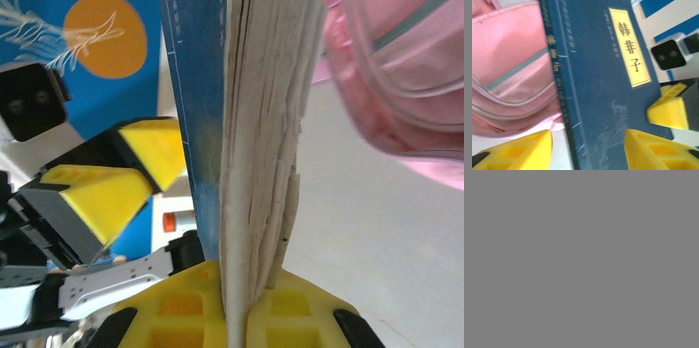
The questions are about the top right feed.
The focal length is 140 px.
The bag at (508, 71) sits 19.0cm from the gripper's fingertips.
